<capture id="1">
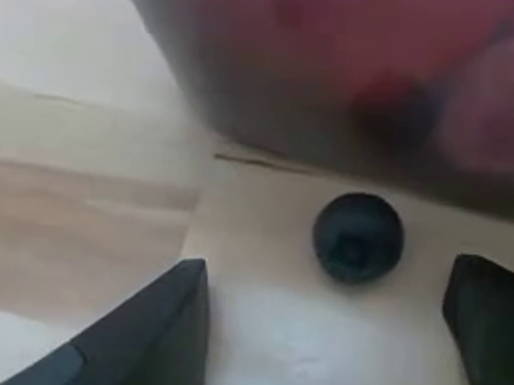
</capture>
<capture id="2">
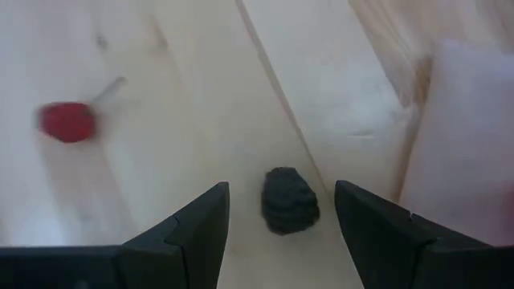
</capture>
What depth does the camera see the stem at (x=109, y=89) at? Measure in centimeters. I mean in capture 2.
13.5
